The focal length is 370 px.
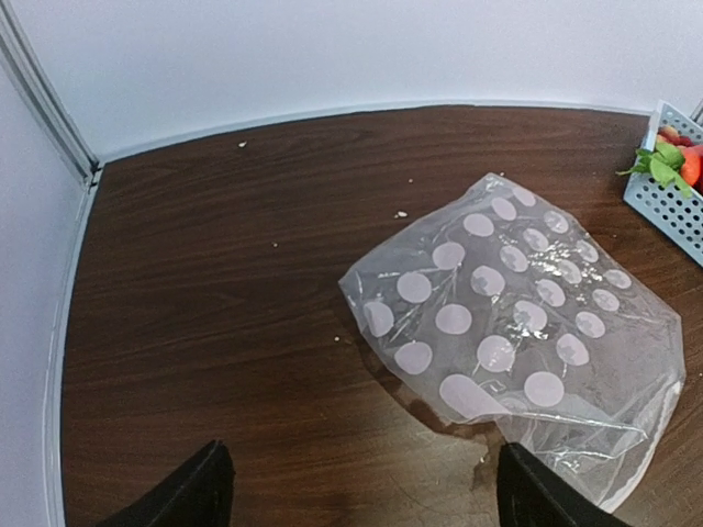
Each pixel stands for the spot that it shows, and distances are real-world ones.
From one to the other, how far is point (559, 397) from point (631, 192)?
0.328m

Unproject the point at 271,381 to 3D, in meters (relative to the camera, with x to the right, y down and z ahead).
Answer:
(-0.070, 0.084, 0.279)

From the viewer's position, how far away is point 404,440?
0.851ft

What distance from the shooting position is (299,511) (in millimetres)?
231

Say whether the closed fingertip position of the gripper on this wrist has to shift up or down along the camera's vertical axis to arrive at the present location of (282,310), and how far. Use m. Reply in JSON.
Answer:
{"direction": "up", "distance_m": 0.023}

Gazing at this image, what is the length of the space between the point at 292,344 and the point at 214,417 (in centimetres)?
8.9

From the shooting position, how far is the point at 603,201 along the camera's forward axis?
1.265ft

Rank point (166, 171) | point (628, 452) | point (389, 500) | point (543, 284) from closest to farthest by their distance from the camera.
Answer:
1. point (628, 452)
2. point (389, 500)
3. point (543, 284)
4. point (166, 171)

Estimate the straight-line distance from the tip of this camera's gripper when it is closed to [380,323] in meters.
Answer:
0.170

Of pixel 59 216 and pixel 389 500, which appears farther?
pixel 59 216

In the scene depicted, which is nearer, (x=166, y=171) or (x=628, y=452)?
(x=628, y=452)

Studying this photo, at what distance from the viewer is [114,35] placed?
0.296 meters

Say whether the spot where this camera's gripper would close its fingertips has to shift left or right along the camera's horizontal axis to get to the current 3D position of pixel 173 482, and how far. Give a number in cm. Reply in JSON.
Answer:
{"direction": "left", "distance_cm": 4.3}

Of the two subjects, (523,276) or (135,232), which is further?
(135,232)

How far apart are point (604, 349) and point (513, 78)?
1.375 feet

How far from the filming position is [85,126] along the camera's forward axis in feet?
1.247

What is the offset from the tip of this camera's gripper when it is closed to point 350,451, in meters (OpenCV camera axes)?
(-0.008, 0.079, 0.162)

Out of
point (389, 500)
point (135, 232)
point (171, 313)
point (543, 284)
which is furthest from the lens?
point (135, 232)

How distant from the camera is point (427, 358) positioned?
0.242 m

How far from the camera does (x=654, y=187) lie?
337mm

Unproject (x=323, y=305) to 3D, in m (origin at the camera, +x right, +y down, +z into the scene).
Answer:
(-0.032, 0.026, 0.313)

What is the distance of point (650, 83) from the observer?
1.558 ft

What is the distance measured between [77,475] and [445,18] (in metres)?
0.624

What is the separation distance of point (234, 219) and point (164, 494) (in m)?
0.325

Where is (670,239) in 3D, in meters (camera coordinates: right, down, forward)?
(0.404, -0.046, 0.364)

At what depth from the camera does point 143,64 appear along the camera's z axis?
1.117 ft

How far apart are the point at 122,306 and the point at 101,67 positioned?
11.61 inches
